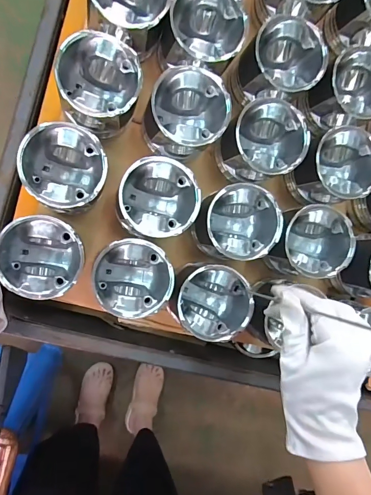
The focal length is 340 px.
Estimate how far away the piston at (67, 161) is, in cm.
41.5
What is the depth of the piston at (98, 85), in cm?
41.4
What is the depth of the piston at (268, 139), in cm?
44.7
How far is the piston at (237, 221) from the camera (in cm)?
45.0
